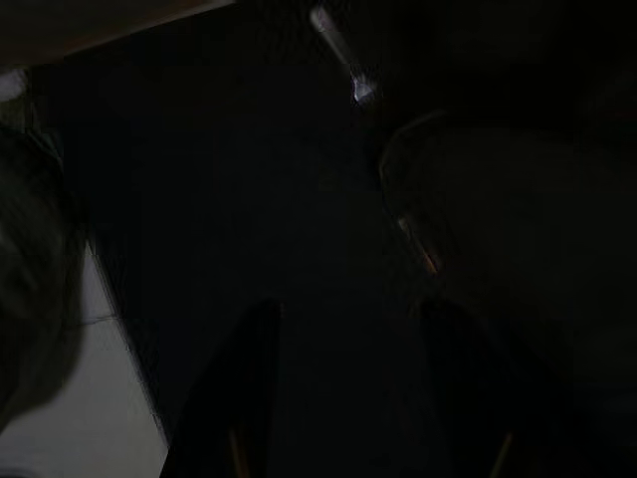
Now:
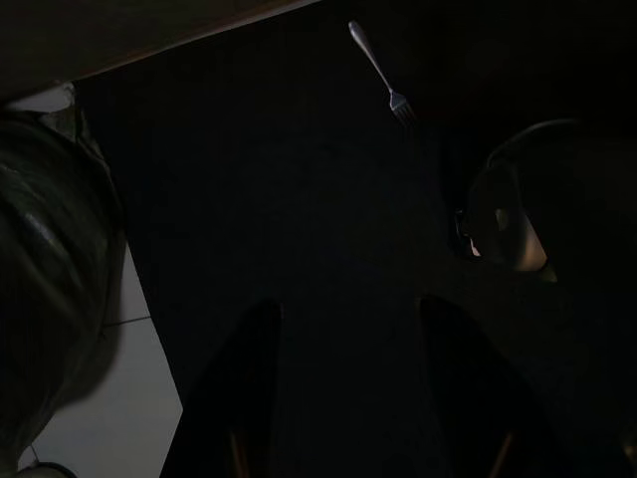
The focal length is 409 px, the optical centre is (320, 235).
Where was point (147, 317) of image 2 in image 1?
[112, 316]
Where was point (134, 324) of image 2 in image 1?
[98, 324]
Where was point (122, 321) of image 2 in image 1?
[85, 322]
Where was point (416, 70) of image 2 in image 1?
[380, 59]
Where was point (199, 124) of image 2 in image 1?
[160, 116]
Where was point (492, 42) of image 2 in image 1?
[453, 31]
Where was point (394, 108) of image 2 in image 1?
[359, 97]
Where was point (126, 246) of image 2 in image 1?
[86, 243]
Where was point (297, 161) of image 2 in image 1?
[262, 152]
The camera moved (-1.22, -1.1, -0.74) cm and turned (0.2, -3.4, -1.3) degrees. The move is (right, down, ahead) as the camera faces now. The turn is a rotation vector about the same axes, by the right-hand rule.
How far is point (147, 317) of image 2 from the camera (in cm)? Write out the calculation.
In image 1: (112, 316)
Lens distortion: small
Without the rotation = (112, 316) rotated by (-0.2, 3.4, 1.3) degrees = (140, 311)
Shift in x = 140 - 147 = -7 px, too small to triangulate
Depth ≈ 74.0 cm
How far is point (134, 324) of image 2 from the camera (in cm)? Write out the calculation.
In image 1: (98, 324)
Lens distortion: small
Without the rotation = (98, 324) rotated by (-0.2, 3.4, 1.3) degrees = (126, 318)
Shift in x = 126 - 134 = -8 px, too small to triangulate
Depth ≈ 74.9 cm
